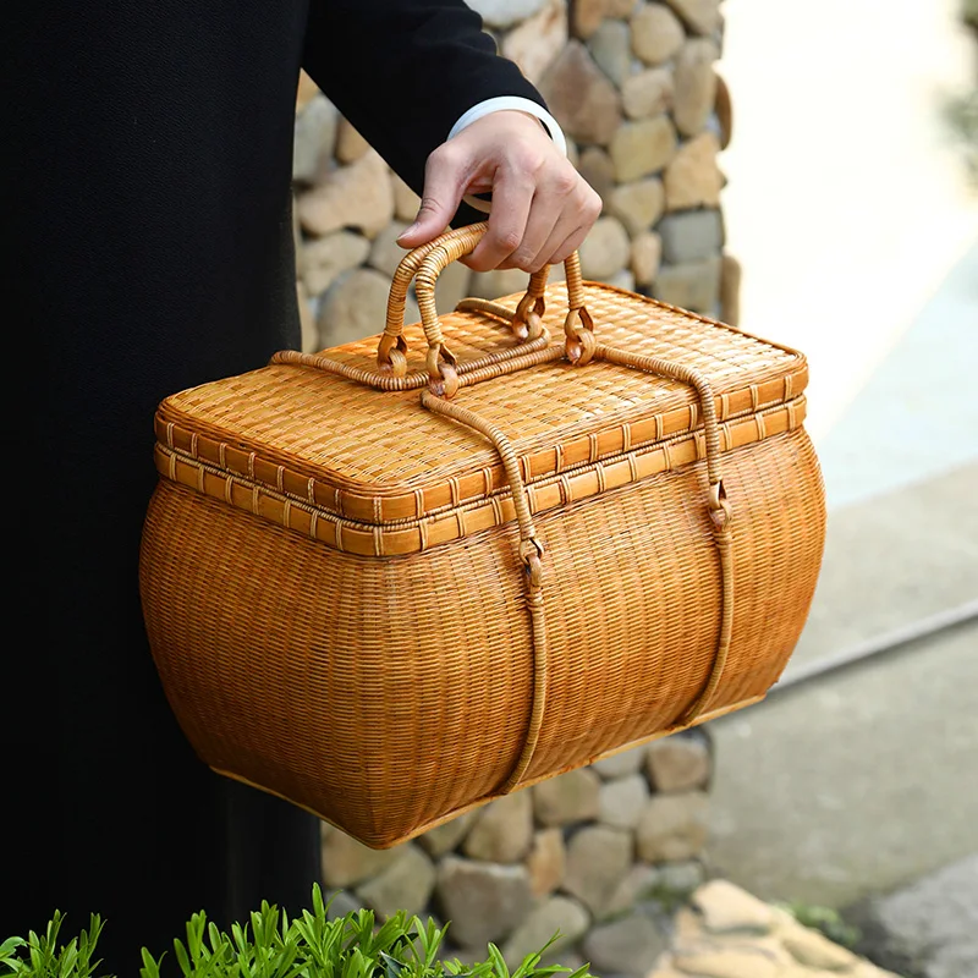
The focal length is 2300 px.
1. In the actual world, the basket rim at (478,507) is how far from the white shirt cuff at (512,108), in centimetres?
27.7 centimetres
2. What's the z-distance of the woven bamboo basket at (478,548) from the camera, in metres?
1.324 metres
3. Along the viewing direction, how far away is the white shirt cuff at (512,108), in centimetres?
143.7 centimetres
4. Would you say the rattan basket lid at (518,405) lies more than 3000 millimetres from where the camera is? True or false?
False
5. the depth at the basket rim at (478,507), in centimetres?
131.7 centimetres
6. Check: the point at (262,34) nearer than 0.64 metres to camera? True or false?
False
